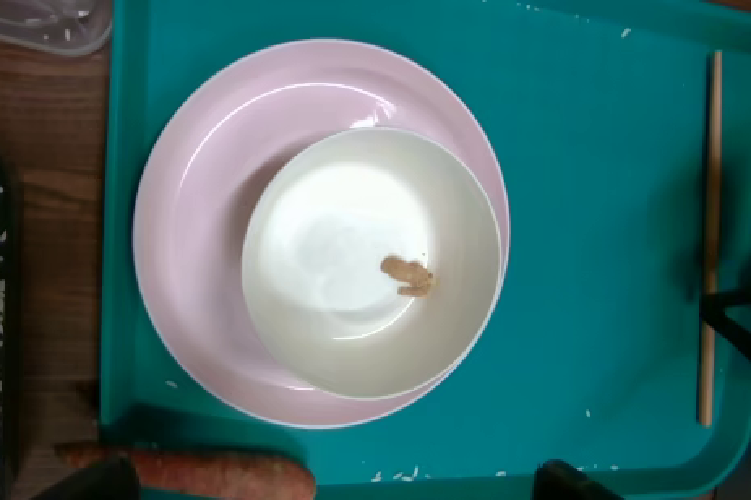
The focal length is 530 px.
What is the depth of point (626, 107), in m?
0.309
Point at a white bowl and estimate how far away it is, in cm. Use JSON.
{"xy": [373, 197], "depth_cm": 26.9}
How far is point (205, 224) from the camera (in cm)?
25.0
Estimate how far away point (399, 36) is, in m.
0.268
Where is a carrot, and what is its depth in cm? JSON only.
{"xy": [255, 479], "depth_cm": 25.7}
